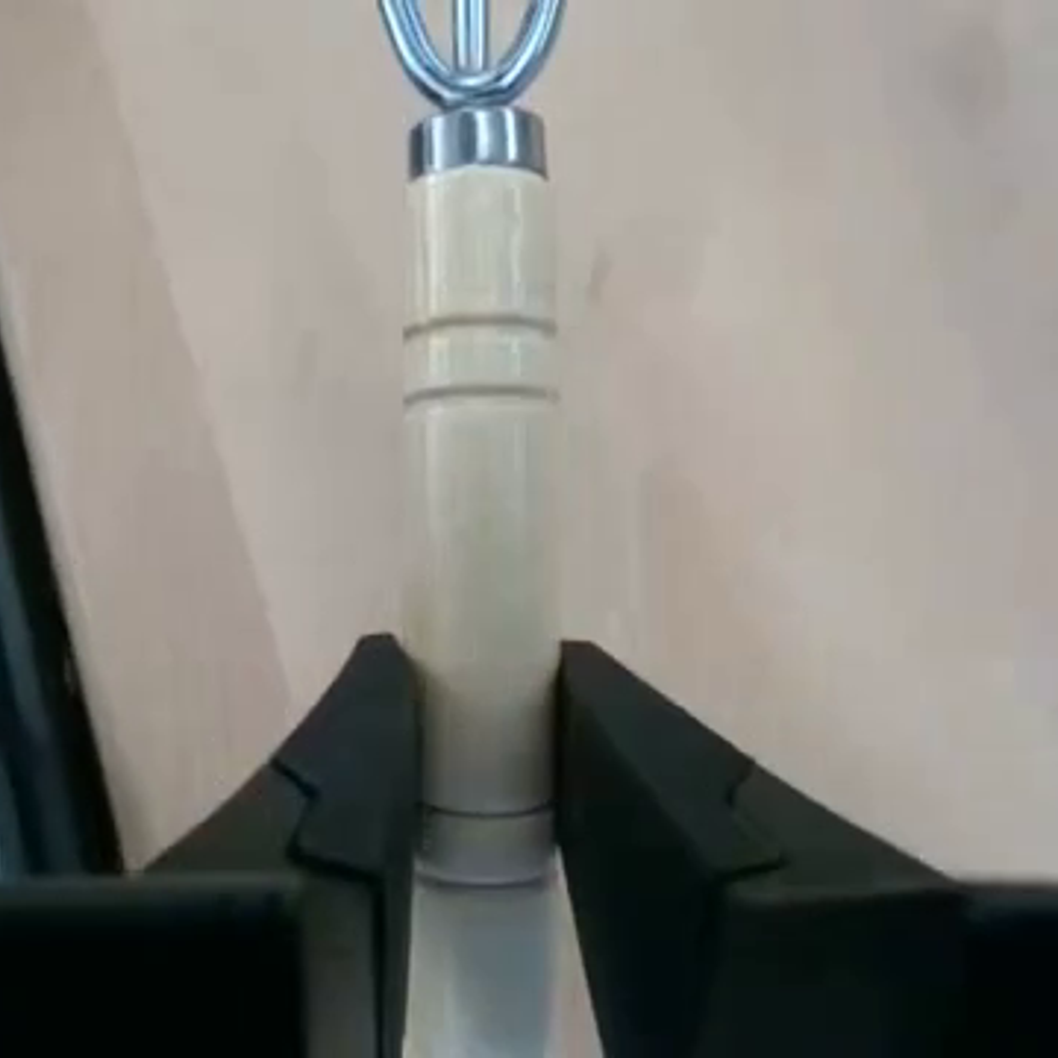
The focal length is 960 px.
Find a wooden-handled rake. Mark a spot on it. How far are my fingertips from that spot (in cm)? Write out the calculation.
Where the fingertips would meet: pixel (491, 685), depth: about 10.9 cm
Wooden-handled rake: pixel (483, 439), depth: about 9.6 cm
Ahead = object depth - fingertip depth = 9.6 - 10.9 = -1.3 cm
Right of the fingertips: about -0.2 cm
Down from the fingertips: about -2.7 cm
Total distance = sqrt(ahead^2 + right^2 + down^2) = sqrt((-1.3)^2 + (-0.2)^2 + (-2.7)^2) = 3.0 cm
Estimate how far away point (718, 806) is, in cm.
6.8
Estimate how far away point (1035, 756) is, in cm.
16.8
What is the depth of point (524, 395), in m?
0.097
